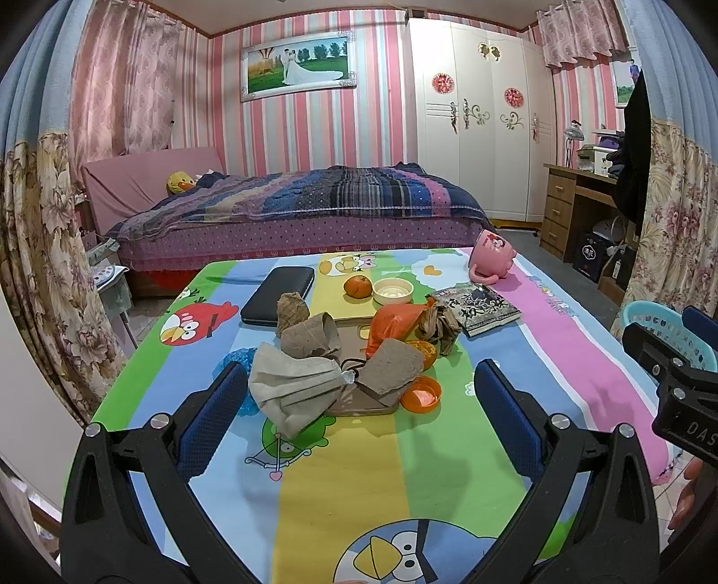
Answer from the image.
Q1. Next: pixel x=483, y=242 or pixel x=435, y=502, which is closer to the camera?
(A) pixel x=435, y=502
(B) pixel x=483, y=242
A1. A

Q2. Next: pixel x=415, y=96 or pixel x=293, y=486, which is closer to the camera?
(A) pixel x=415, y=96
(B) pixel x=293, y=486
A2. B

Q3. Next: pixel x=408, y=129 or pixel x=579, y=373, which is closer to the camera?
(A) pixel x=579, y=373
(B) pixel x=408, y=129
A3. A

Q4. I want to know how far pixel x=277, y=59 is from the camera.
(A) 227.7 cm
(B) 422.3 cm
A4. A

Q5. Next, the distance between pixel x=483, y=242 and pixel x=408, y=129.
(A) 281.6 cm
(B) 182.7 cm
A5. A

Q6. What is the true 3D distance from pixel x=579, y=373 to pixel x=293, y=486?
(A) 69.2 cm
(B) 32.5 cm
(C) 15.2 cm
(D) 147.4 cm
A6. B

Q7. Estimate, in the real 3D scene, the distance from pixel x=415, y=96 to pixel x=435, y=502.
(A) 271.4 cm
(B) 662.0 cm
(C) 1034.0 cm
(D) 423.9 cm
A7. A

